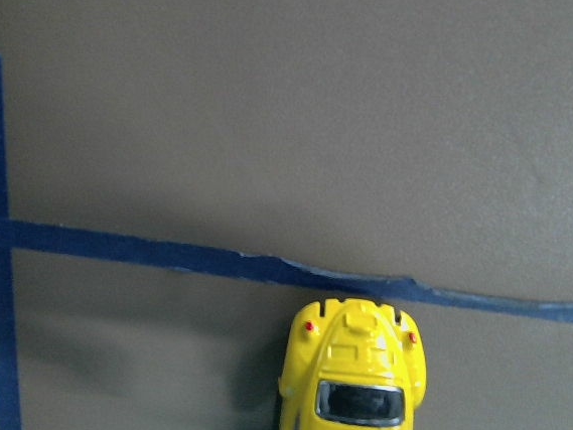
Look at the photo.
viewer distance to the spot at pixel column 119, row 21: 138 millimetres
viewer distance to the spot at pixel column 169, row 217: 156 millimetres
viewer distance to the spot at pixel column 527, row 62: 141 millimetres
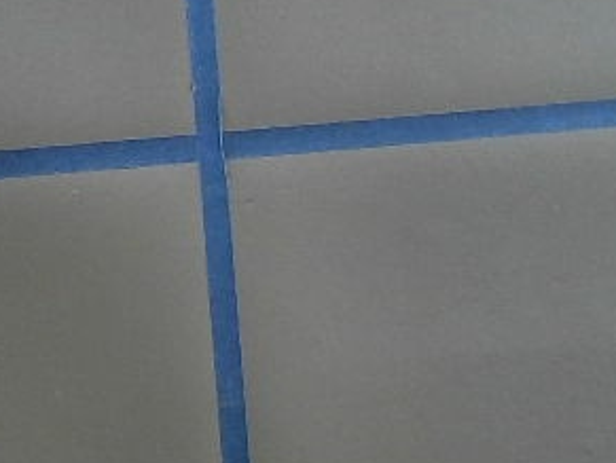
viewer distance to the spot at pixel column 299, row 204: 357 millimetres
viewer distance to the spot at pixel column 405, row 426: 353 millimetres
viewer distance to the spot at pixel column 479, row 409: 356 millimetres
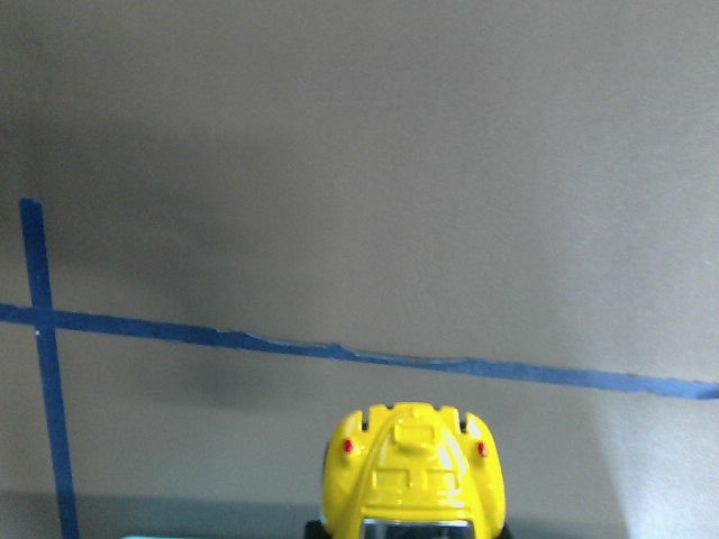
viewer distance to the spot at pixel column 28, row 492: 286 millimetres
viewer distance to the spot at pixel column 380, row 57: 206 millimetres
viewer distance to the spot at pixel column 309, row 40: 204 millimetres
